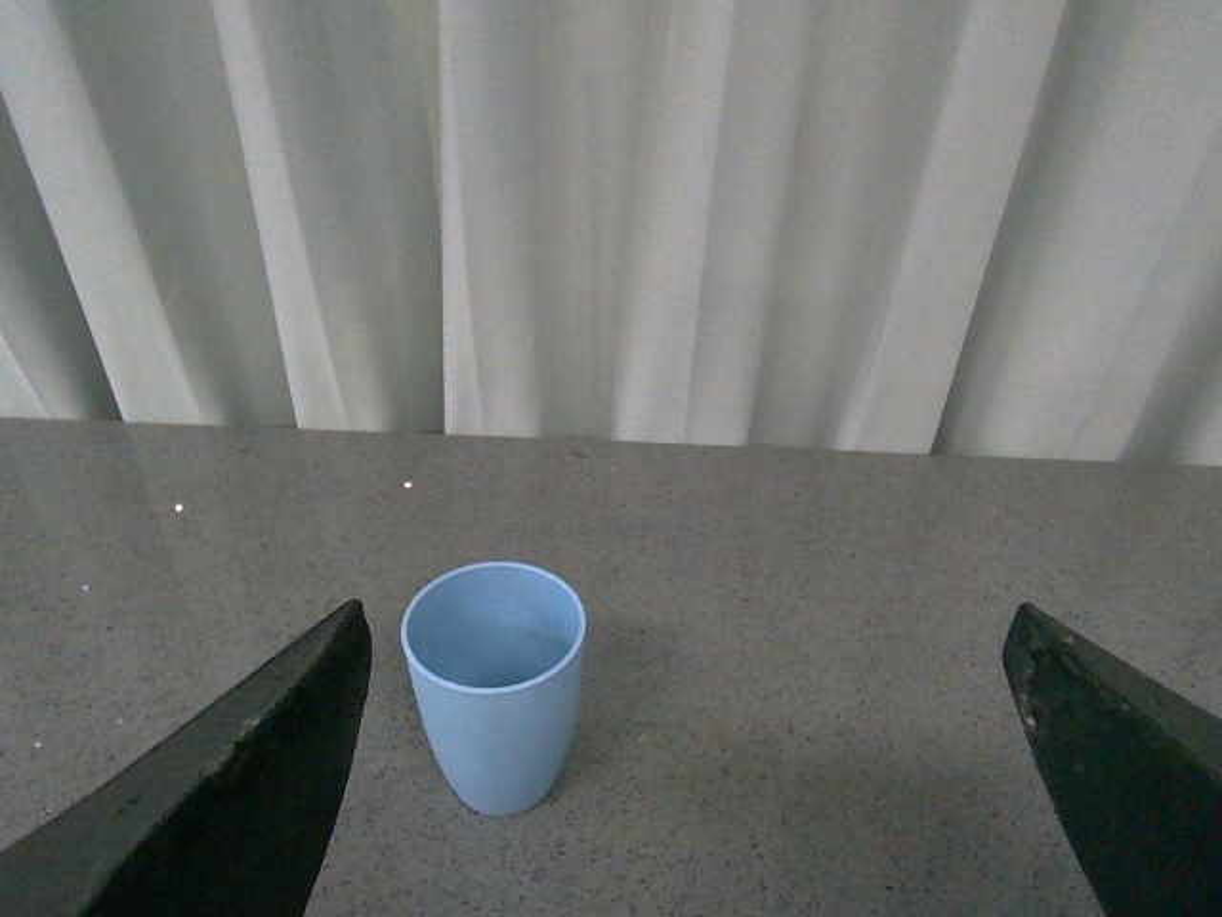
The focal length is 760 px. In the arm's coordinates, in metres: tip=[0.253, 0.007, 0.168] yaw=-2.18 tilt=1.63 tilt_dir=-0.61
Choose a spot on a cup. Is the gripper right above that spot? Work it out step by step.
Cup: at (493, 631)
Going straight down, the gripper lands: below the picture
Error right in the picture ≈ -0.063 m
Error up in the picture ≈ 0.227 m
Picture right, in the arm's axes = (cos(yaw), sin(yaw)) = (cos(-2.18), sin(-2.18)) = (-0.572, -0.820)
Picture up, in the arm's axes = (-sin(yaw), cos(yaw)) = (0.820, -0.572)
Move = error right × picture right + error up × picture up = -0.063 × (-0.572, -0.820) + 0.227 × (0.820, -0.572) = (0.222, -0.078) m
Target = tip + move = (0.253, 0.007) + (0.222, -0.078) = (0.475, -0.071) m
Length of the move = √(0.222² + (-0.078)²) = 0.235 m
Lined up (within 0.02 m)? 0.235 ≥ 0.02, so no
